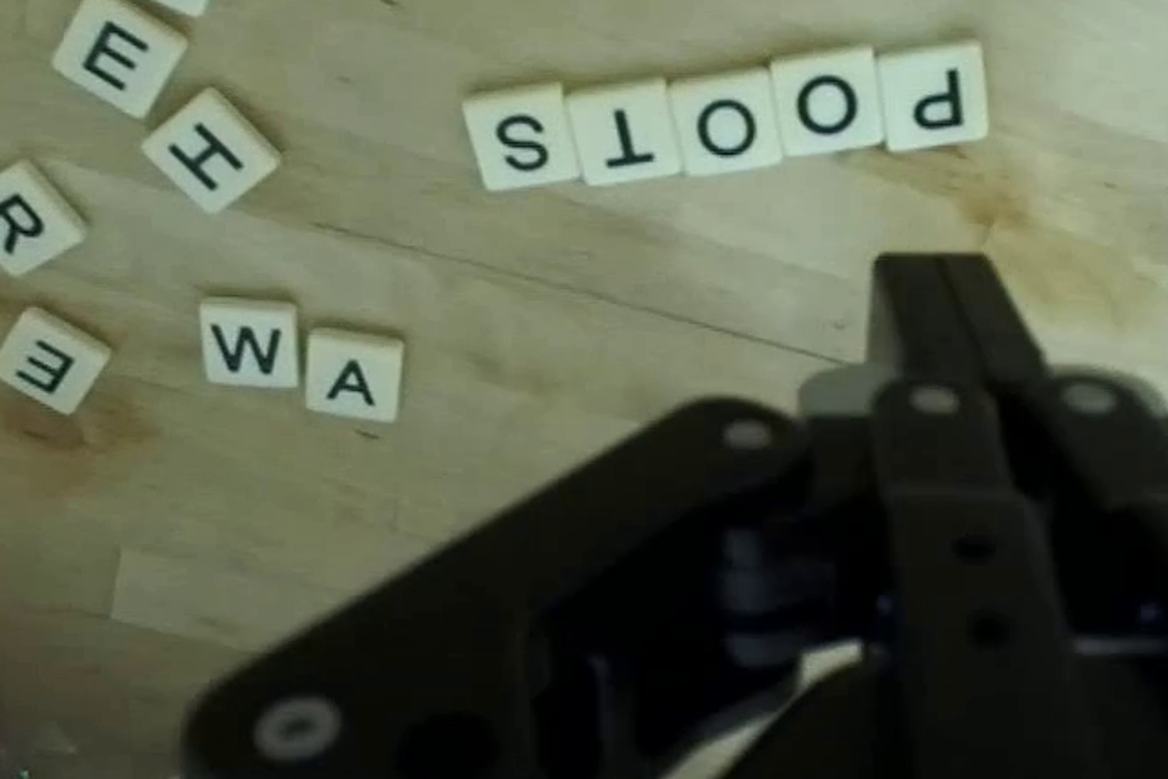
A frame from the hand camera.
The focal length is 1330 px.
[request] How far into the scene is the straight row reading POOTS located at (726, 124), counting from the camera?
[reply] I'd estimate 0.242 m.
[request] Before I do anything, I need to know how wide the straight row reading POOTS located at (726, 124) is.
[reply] About 0.018 m across.
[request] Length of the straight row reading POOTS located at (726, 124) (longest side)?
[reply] 0.093 m end to end.
